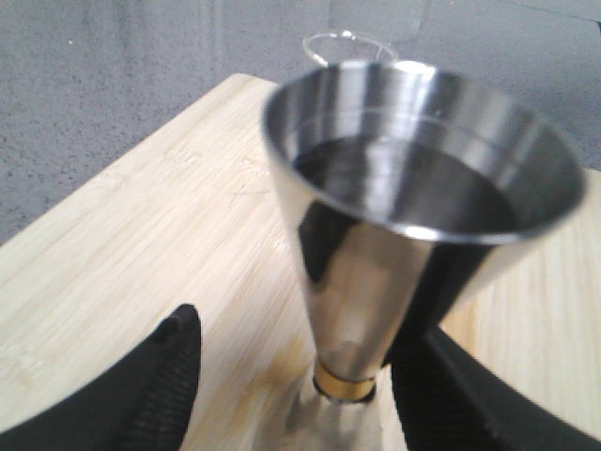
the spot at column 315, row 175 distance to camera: 3.4 inches
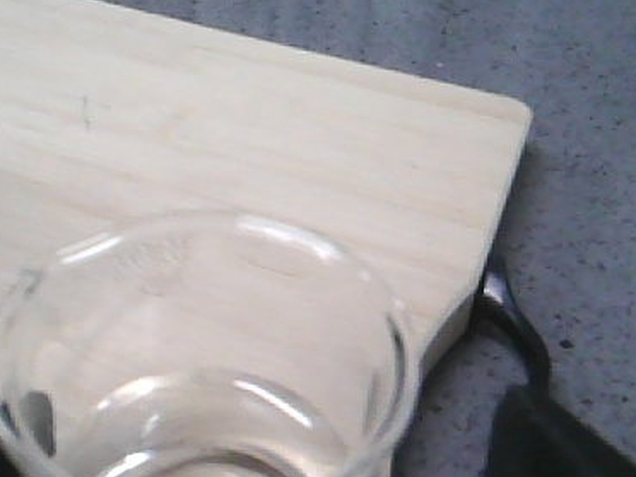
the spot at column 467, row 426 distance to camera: 7.4 inches
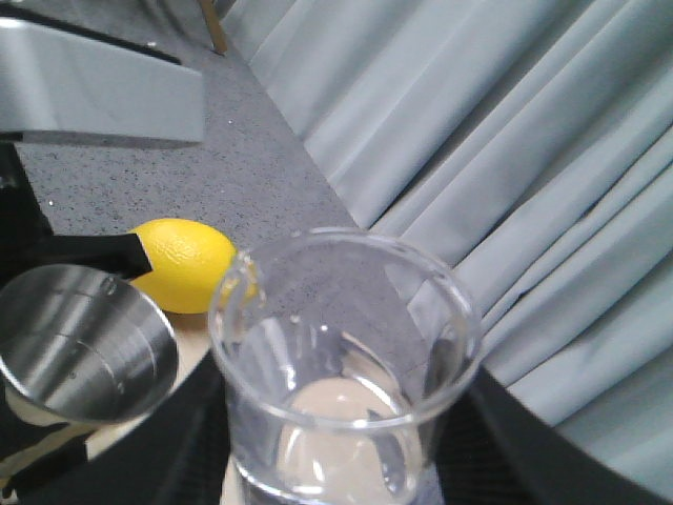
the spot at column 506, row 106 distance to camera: 23.8 inches
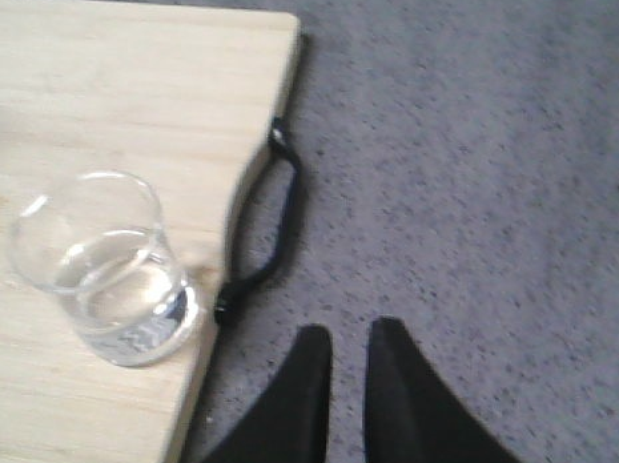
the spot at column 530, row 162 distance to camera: 12.6 inches
